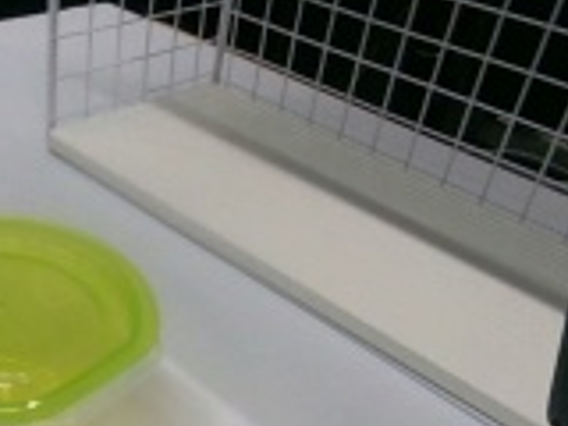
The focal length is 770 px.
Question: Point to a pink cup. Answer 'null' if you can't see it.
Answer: null

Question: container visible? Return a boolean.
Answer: True

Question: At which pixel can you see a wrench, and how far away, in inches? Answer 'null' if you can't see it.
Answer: null

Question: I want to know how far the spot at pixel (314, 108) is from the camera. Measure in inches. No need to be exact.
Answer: Approx. 22 in

